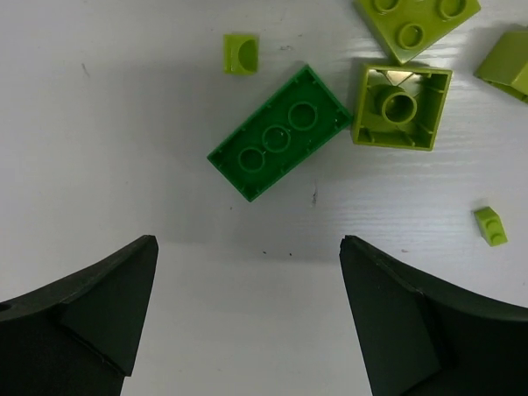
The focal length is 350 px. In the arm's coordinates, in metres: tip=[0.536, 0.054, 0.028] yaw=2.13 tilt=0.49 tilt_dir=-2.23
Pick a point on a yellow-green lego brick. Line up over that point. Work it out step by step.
Yellow-green lego brick: at (488, 220)
Spot straight below the gripper: (262, 199)
Offset right in the image ~ 0.110 m
Offset up in the image ~ 0.001 m
Image right, in the arm's axes = (cos(yaw), sin(yaw)) = (cos(2.13), sin(2.13)) = (-0.531, 0.848)
Image up, in the arm's axes = (-sin(yaw), cos(yaw)) = (-0.848, -0.531)
Move = offset right * image right + offset up * image up = 0.110 * (-0.531, 0.848) + 0.001 * (-0.848, -0.531) = (-0.059, 0.093) m
Goal = tip + move = (0.536, 0.054) + (-0.059, 0.093) = (0.477, 0.147) m
Distance to move = sqrt((-0.059)**2 + 0.093**2) = 0.110 m
Already lined up (within 0.02 m)? 0.110 >= 0.02, so no
